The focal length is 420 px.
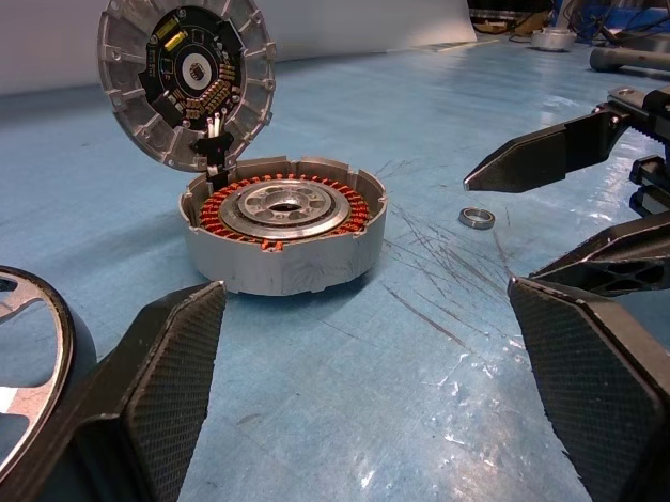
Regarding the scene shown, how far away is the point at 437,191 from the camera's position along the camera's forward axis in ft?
0.93

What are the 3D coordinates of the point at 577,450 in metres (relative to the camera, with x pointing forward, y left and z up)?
(0.078, -0.045, -0.037)

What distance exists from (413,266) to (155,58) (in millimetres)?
146

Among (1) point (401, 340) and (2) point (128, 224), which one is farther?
(2) point (128, 224)

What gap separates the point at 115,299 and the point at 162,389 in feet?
0.41

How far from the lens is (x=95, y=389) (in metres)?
0.06

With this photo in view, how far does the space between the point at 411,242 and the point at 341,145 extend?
16.1 cm

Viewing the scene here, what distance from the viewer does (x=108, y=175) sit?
286mm

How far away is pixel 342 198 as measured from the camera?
20.5 centimetres

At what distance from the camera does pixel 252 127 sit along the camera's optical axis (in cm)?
22.3

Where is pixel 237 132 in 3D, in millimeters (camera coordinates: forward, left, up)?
(214, 49, 60)

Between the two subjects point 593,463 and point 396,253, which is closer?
point 593,463

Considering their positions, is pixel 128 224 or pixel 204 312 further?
pixel 128 224

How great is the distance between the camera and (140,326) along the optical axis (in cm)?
7.5

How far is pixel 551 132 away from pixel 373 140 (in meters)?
0.19

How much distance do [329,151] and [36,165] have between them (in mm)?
214

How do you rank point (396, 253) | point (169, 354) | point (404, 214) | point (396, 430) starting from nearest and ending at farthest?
point (169, 354) → point (396, 430) → point (396, 253) → point (404, 214)

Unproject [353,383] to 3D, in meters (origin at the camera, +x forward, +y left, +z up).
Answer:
(0.144, -0.006, -0.046)

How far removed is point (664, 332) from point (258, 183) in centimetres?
19.2

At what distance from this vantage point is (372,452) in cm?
12.3

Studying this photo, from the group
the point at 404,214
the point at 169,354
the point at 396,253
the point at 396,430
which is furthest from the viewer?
the point at 404,214

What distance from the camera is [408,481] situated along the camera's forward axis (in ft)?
0.38

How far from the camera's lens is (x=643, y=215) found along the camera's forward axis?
19.4 cm
